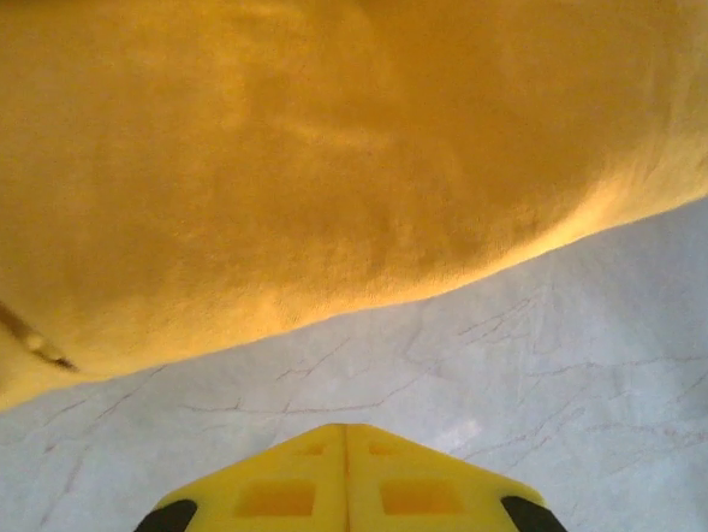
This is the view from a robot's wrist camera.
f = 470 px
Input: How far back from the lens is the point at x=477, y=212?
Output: 0.135m
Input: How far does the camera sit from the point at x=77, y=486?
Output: 0.125m
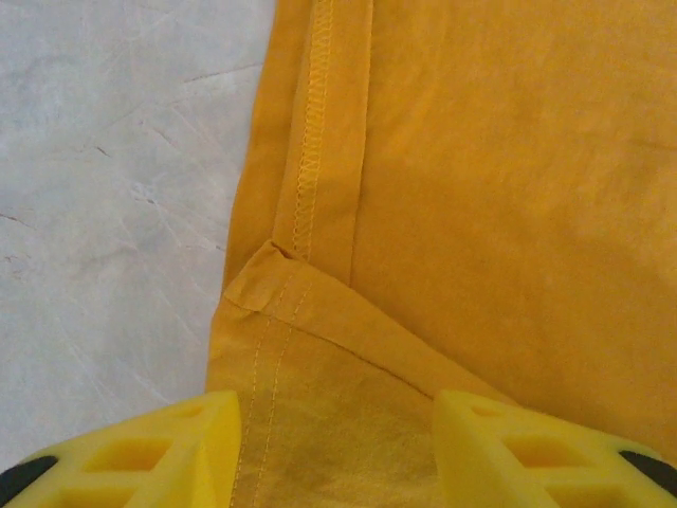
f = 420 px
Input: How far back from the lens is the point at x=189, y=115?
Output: 0.153m
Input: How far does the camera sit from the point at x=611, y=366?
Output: 0.135m
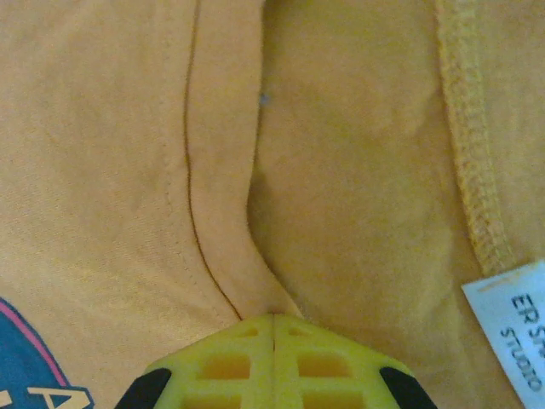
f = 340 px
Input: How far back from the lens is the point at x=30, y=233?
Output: 0.101m
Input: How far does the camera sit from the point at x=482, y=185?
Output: 0.071m
